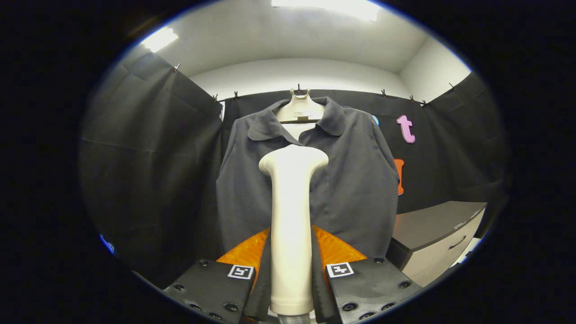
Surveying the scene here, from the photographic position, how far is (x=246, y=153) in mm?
350

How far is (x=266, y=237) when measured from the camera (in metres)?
0.116

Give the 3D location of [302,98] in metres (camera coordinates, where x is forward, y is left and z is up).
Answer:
(0.412, -0.030, 0.249)

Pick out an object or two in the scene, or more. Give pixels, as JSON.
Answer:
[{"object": "black cloth wall", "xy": [149, 171]}, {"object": "pale hanger", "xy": [300, 107]}]

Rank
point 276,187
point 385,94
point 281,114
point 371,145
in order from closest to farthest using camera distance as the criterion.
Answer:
point 276,187, point 371,145, point 281,114, point 385,94

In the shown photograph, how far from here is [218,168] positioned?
106.0 centimetres

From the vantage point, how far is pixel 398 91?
1.597 m

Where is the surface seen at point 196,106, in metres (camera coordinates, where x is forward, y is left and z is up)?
(0.835, 0.711, 0.525)

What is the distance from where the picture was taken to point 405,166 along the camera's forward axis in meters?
0.955

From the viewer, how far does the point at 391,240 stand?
28.1 centimetres

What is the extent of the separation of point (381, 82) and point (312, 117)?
2332mm

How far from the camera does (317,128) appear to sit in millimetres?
340

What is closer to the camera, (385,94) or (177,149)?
(177,149)

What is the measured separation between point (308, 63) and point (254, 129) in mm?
2272

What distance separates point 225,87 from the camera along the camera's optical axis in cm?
170.9

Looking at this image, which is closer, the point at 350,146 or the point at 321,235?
the point at 321,235

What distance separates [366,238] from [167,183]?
0.824 meters

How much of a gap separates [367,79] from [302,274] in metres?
2.537
